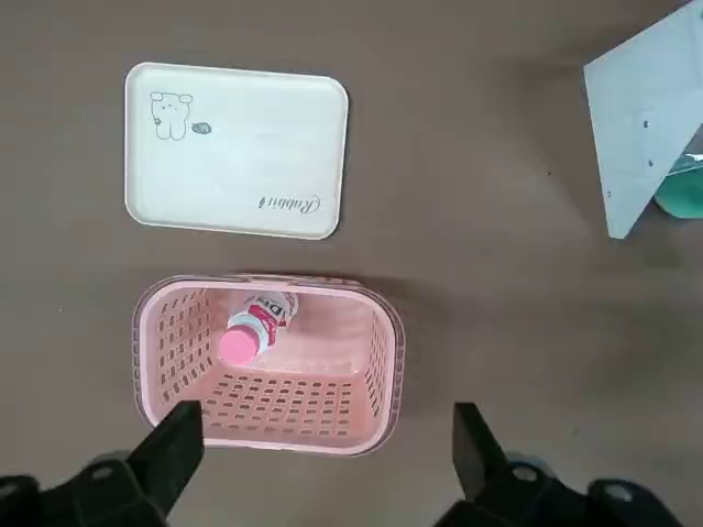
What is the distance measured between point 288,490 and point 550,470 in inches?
16.43

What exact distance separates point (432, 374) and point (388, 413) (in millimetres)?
187

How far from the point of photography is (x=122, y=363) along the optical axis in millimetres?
657

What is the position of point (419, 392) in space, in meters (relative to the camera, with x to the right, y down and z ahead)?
(0.104, 0.197, 0.648)

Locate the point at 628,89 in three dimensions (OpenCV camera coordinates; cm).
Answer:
(32.4, -20.3, 49.7)

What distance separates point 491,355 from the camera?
63.6 cm

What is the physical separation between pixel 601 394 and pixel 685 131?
399 millimetres

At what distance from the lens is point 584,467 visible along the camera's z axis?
0.658m

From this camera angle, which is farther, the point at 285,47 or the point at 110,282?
the point at 110,282

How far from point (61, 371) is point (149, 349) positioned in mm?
302

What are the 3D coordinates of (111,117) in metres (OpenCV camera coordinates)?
(-0.338, -0.207, 0.602)

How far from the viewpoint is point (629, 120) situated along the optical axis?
0.501 metres

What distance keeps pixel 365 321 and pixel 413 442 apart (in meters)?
0.212

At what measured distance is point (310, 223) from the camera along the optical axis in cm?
61.4

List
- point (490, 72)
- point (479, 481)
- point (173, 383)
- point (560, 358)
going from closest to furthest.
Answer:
1. point (479, 481)
2. point (173, 383)
3. point (490, 72)
4. point (560, 358)

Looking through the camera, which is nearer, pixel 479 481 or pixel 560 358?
pixel 479 481

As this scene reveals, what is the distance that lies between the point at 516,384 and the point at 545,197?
0.281m

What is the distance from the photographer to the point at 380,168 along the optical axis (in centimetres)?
60.1

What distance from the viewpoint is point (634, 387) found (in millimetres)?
636

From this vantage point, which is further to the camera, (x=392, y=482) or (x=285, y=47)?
(x=392, y=482)

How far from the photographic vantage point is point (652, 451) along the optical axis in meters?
0.650

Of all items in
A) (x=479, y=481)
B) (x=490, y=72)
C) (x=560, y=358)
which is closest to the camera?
(x=479, y=481)

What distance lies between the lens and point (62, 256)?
63.4 cm
